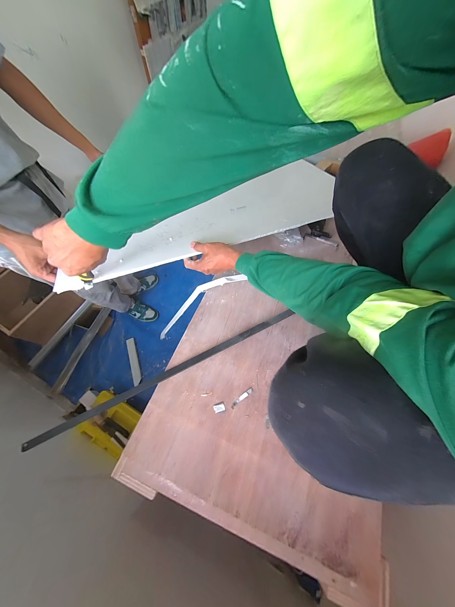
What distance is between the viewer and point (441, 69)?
138 mm

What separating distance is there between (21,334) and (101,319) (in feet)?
1.225

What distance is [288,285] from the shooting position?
1.172 ft

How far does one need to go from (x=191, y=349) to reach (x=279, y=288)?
1.118ft

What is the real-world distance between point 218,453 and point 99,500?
636mm

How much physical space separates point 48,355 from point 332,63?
1585mm

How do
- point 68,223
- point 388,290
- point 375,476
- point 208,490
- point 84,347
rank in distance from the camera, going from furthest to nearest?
point 84,347, point 208,490, point 68,223, point 388,290, point 375,476

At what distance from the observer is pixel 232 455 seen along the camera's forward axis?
18.52 inches

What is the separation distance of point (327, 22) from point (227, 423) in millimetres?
619

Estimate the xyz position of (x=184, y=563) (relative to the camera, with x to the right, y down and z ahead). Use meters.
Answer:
(-0.151, 0.910, 0.673)

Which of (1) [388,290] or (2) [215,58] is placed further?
(1) [388,290]

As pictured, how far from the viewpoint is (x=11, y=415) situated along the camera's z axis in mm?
901

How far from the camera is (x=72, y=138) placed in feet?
2.414

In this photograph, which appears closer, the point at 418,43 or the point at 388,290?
the point at 418,43

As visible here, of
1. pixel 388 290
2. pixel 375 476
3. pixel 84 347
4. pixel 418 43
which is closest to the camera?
pixel 418 43

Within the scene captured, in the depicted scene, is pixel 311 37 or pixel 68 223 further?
pixel 68 223

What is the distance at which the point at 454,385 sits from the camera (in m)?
0.132

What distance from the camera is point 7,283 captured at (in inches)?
45.74

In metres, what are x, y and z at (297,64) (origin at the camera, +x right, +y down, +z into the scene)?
(0.049, -0.166, 0.134)

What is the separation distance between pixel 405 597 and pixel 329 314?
2.012ft

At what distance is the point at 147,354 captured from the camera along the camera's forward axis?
126.2 centimetres

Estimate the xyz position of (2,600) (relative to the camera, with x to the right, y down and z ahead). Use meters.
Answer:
(-0.512, 0.674, 0.436)

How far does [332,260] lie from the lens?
2.423 feet
